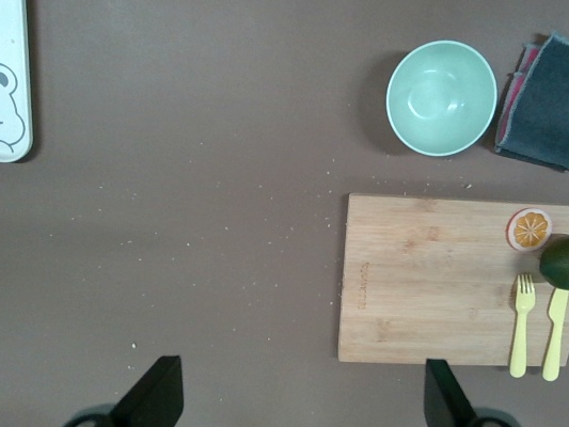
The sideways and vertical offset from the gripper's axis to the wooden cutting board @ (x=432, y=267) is 14.2 cm to the right and 4.6 cm down.
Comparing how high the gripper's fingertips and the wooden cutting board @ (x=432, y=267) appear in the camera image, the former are lower.
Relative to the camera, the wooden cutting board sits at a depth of 53.5 cm.
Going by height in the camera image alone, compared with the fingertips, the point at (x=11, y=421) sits lower.
